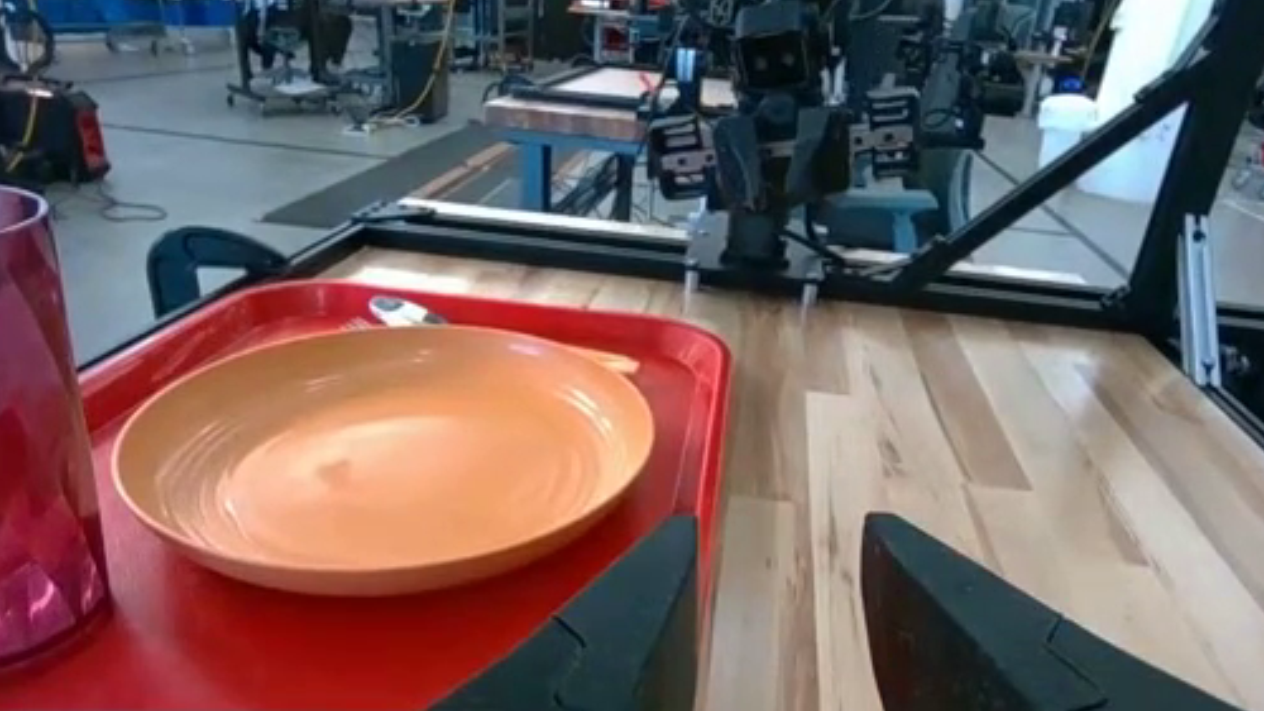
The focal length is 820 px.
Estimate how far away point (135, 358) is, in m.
0.476
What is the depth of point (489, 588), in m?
0.357
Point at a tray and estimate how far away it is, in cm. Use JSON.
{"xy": [213, 646], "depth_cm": 31.1}
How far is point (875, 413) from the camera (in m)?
0.555
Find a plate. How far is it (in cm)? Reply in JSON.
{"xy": [375, 459], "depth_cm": 43.4}
